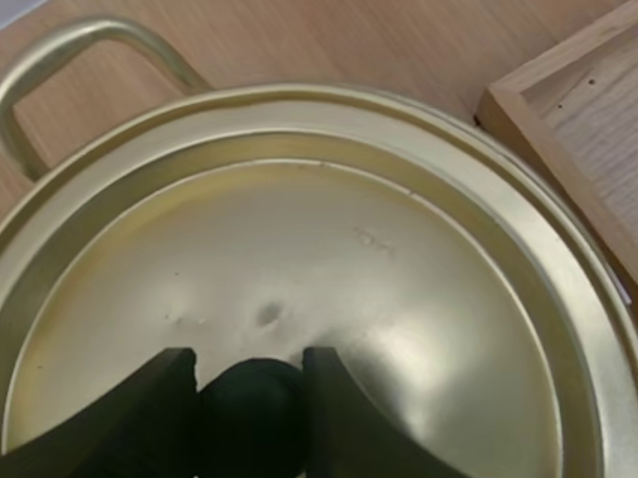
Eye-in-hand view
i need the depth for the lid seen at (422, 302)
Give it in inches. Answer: Approx. 5.5 in
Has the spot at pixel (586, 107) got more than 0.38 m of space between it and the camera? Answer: No
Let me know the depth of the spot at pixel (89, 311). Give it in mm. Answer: Approx. 148 mm
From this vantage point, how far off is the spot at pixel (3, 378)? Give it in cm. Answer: Approx. 14.6 cm
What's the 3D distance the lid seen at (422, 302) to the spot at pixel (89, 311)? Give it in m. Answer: Approx. 0.084 m
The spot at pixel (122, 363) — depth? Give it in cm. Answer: Approx. 14.4 cm
